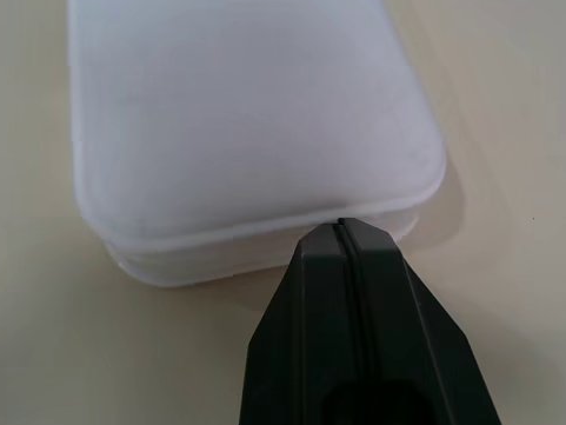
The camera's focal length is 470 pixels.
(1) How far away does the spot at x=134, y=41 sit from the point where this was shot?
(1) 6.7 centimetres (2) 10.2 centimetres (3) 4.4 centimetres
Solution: (2)
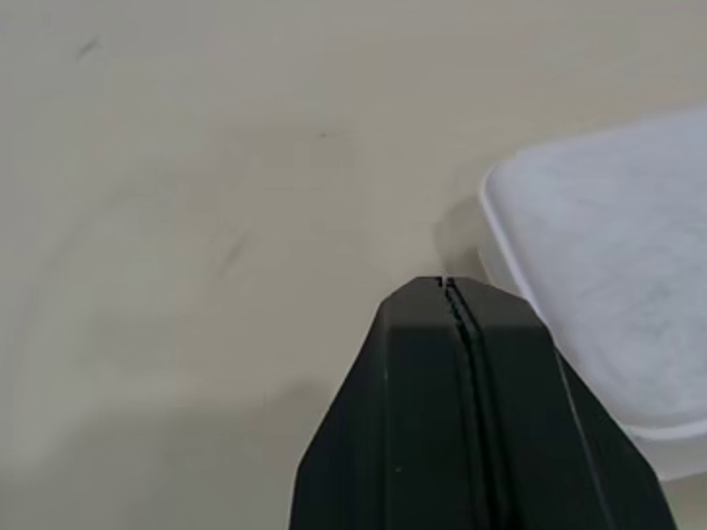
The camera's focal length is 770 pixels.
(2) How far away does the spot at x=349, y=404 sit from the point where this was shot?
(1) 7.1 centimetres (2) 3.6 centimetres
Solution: (1)
